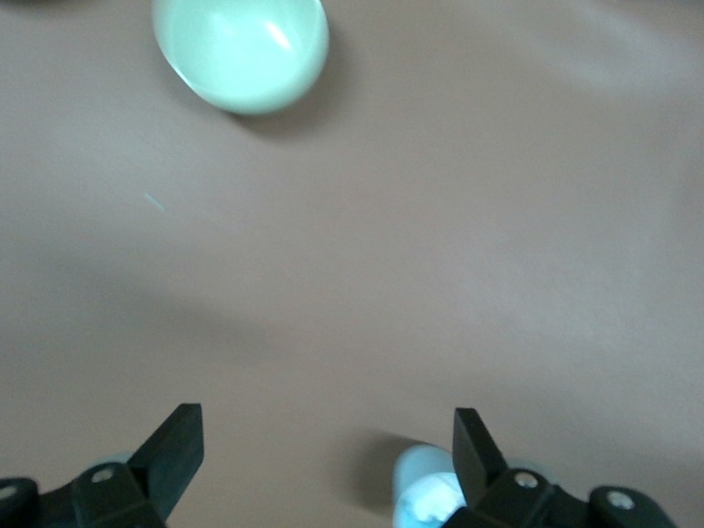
- Is the gap between the camera and the green bowl smaller than 80 cm? Answer in JSON.
- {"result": true}
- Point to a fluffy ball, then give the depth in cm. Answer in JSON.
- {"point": null, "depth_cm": null}
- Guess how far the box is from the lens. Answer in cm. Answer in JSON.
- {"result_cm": null}
- what is distance of the spot at pixel (221, 90) to the camera
Answer in cm. Answer in JSON.
- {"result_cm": 38.0}
- Using depth, how far is the spot at pixel (54, 121) from the spot at pixel (408, 201) in cm? Answer in JSON.
- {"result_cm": 34.3}
